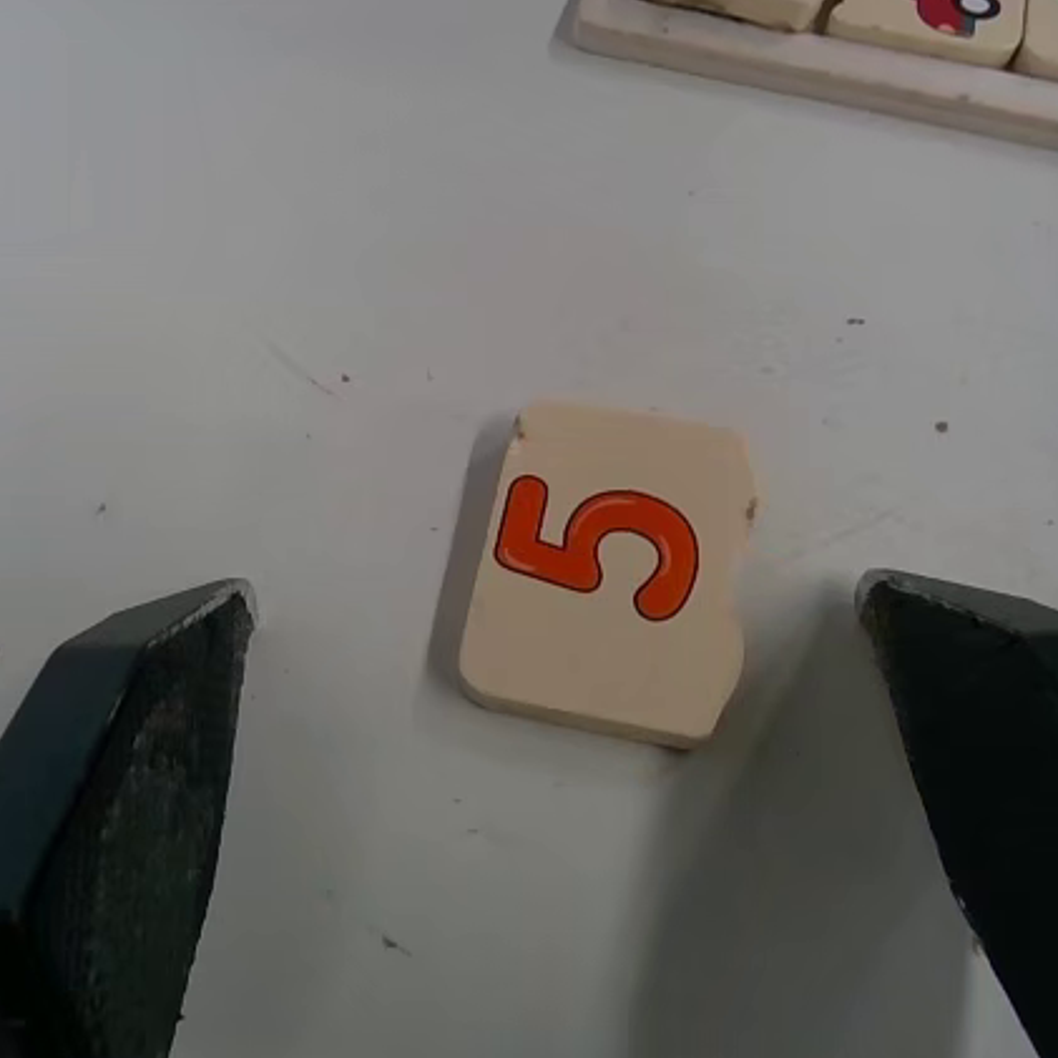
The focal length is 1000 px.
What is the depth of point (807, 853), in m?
0.092
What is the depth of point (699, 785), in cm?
9.5
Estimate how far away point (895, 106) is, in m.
0.141
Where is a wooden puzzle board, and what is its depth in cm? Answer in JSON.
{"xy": [996, 104], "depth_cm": 13.8}
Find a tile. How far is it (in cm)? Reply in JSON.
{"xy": [604, 627], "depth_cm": 9.9}
